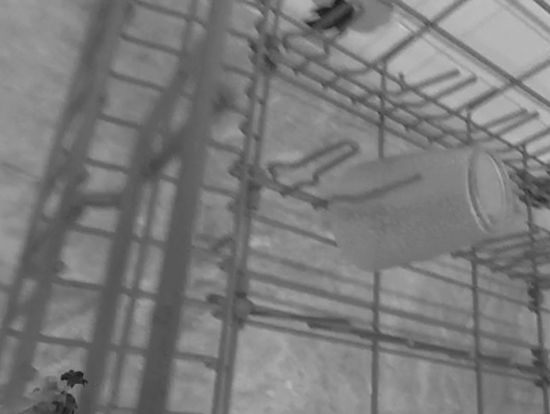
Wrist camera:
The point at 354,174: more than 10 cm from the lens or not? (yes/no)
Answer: yes
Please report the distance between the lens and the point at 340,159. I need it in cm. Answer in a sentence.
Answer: The distance between the camera and the point at 340,159 comes out to 45.0 cm.
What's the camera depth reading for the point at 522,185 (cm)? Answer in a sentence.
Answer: In camera coordinates, the point at 522,185 has a depth of 58.8 cm.
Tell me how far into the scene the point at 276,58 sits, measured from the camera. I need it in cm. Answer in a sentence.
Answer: The point at 276,58 has a depth from the camera of 44.7 cm.
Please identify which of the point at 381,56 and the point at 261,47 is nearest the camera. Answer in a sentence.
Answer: For the point at 381,56 versus the point at 261,47, closer to the camera is the point at 261,47.
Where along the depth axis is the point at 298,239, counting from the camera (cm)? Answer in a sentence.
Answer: From the lens, the point at 298,239 is about 40.4 cm away.
